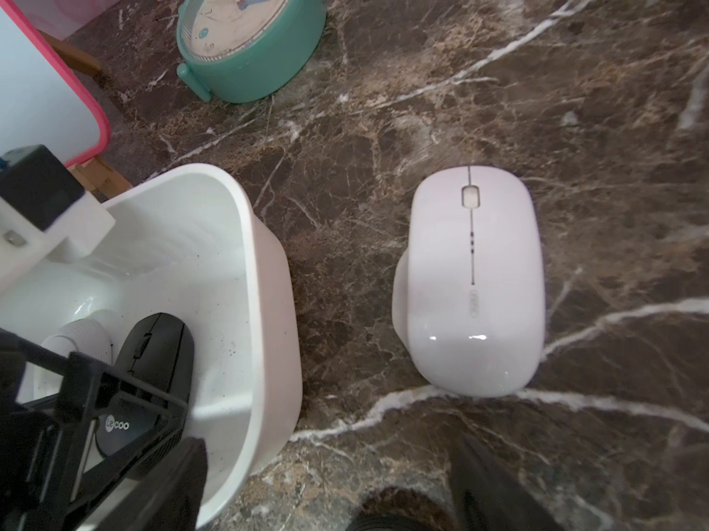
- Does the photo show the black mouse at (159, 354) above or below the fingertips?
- Above.
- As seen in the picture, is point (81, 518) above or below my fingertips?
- Below.
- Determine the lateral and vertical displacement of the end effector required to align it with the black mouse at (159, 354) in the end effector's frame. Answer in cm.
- Left by 11 cm, then down by 5 cm.
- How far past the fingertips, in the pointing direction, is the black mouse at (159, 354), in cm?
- 10 cm.
